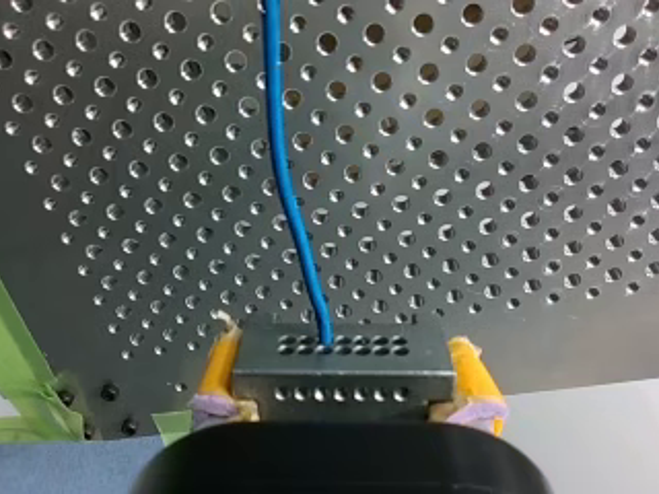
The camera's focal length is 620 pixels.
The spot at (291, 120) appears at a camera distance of 282 millimetres.
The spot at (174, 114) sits 283 millimetres from the camera.
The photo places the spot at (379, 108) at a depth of 277 millimetres.
